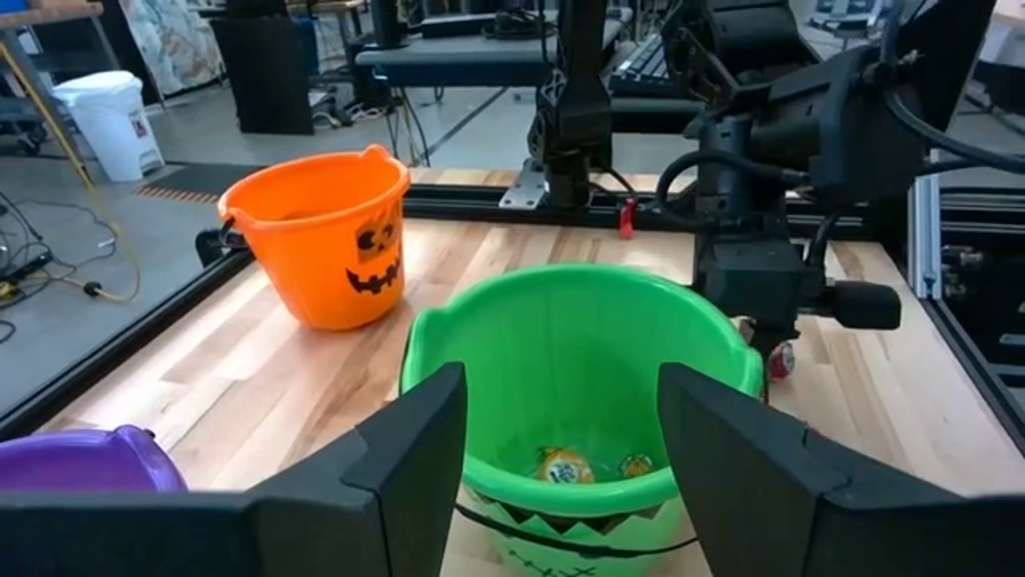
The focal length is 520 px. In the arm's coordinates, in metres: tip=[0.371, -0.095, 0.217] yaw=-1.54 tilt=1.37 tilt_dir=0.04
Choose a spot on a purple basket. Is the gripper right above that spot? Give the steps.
Purple basket: pixel (116, 459)
Where the gripper would land: below the image
Error right in the image ≈ -0.185 m
Error up in the image ≈ 0.067 m
Image right, in the arm's axes = (cos(yaw), sin(yaw)) = (cos(-1.54), sin(-1.54)) = (0.031, -1.000)
Image up, in the arm's axes = (-sin(yaw), cos(yaw)) = (1.000, 0.031)
Move = error right * image right + error up * image up = -0.185 * (0.031, -1.000) + 0.067 * (1.000, 0.031) = (0.061, 0.187) m
Target = tip + move = (0.371, -0.095) + (0.061, 0.187) = (0.432, 0.092) m
Length of the move = sqrt(0.061^2 + 0.187^2) = 0.197 m
Lined up (within 0.02 m)? 0.197 >= 0.02, so no
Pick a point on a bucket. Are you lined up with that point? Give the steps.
Bucket: pixel (346, 215)
Where the gripper would land: below the image
Error right in the image ≈ -0.149 m
Error up in the image ≈ 0.300 m
Image right, in the arm's axes = (cos(yaw), sin(yaw)) = (cos(-1.54), sin(-1.54)) = (0.031, -1.000)
Image up, in the arm's axes = (-sin(yaw), cos(yaw)) = (1.000, 0.031)
Move = error right * image right + error up * image up = -0.149 * (0.031, -1.000) + 0.300 * (1.000, 0.031) = (0.295, 0.158) m
Target = tip + move = (0.371, -0.095) + (0.295, 0.158) = (0.666, 0.063) m
Length of the move = sqrt(0.295^2 + 0.158^2) = 0.335 m
Lined up (within 0.02 m)? 0.335 >= 0.02, so no
